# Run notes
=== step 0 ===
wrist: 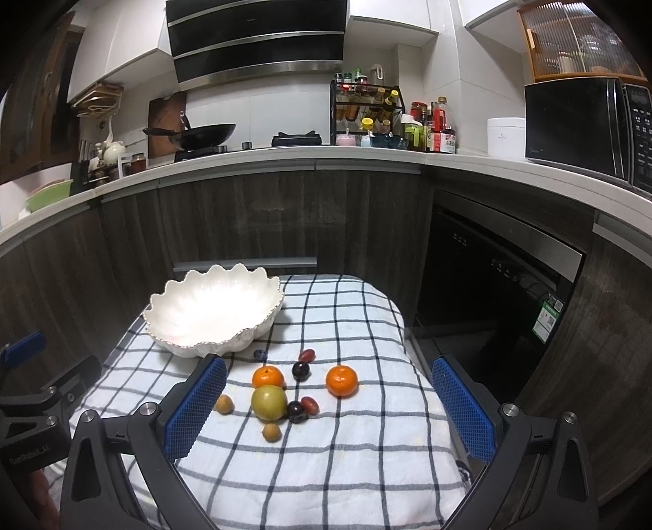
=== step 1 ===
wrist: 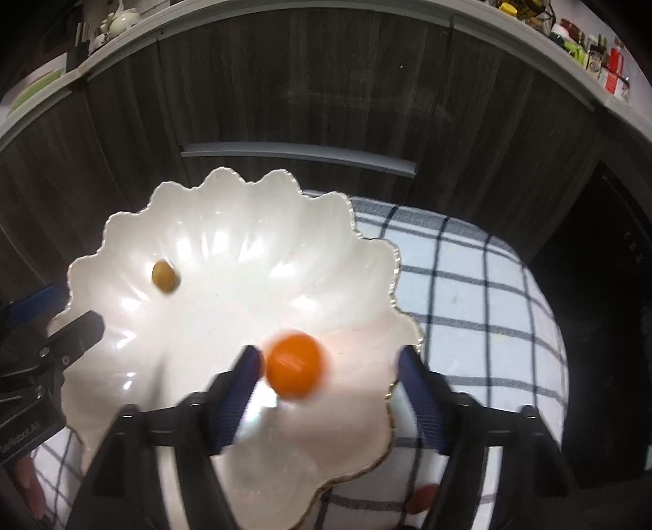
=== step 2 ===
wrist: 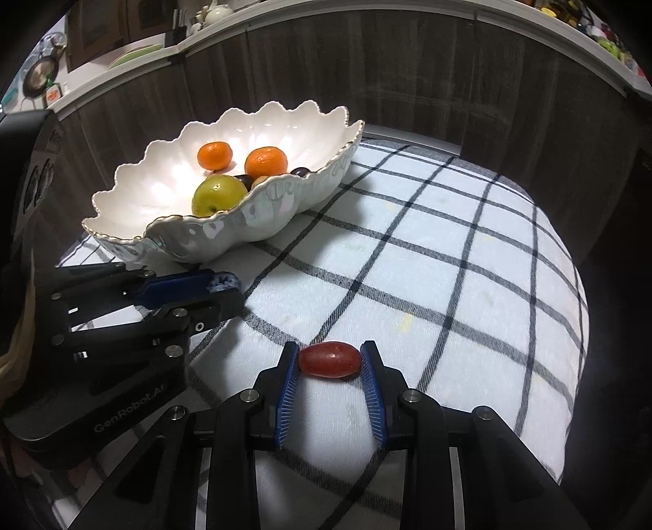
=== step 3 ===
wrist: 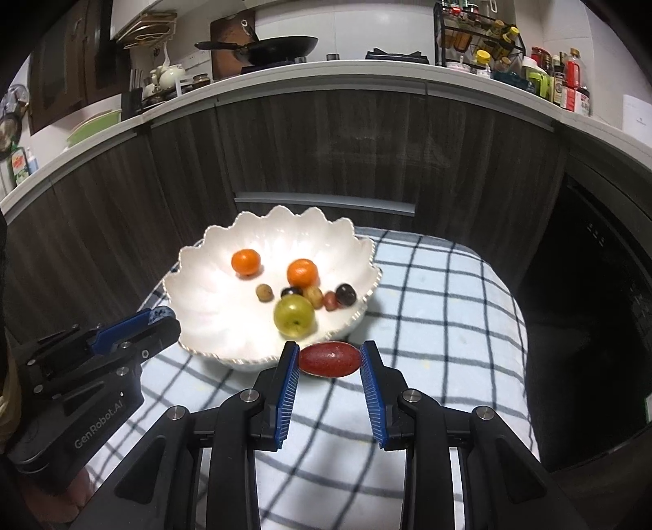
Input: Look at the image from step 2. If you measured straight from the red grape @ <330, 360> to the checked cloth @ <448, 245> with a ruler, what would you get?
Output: approximately 13.0 centimetres
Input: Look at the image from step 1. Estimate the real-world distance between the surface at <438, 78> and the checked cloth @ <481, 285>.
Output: approximately 36.7 centimetres
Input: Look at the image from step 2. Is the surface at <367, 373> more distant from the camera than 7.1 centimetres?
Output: yes
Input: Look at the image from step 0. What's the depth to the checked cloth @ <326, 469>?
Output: approximately 22.2 centimetres
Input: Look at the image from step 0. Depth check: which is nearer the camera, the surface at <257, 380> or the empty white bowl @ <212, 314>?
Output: the surface at <257, 380>
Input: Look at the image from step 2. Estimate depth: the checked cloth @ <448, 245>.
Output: approximately 17.7 centimetres
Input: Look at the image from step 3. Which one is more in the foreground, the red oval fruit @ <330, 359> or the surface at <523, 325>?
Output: the red oval fruit @ <330, 359>
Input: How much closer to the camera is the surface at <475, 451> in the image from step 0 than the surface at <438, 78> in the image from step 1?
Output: 24.1 centimetres
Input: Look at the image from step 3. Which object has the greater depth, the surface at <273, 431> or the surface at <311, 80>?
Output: the surface at <311, 80>
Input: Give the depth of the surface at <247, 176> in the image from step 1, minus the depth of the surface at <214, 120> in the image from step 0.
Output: -50.5 centimetres
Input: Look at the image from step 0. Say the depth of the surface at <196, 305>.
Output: approximately 50.6 centimetres
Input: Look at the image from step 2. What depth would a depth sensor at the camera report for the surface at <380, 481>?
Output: approximately 8.4 centimetres
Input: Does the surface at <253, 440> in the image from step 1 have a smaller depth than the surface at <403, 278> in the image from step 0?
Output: yes
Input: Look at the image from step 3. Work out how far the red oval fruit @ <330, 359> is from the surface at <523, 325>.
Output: approximately 33.4 centimetres
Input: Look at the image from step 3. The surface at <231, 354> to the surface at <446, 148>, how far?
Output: approximately 62.0 centimetres
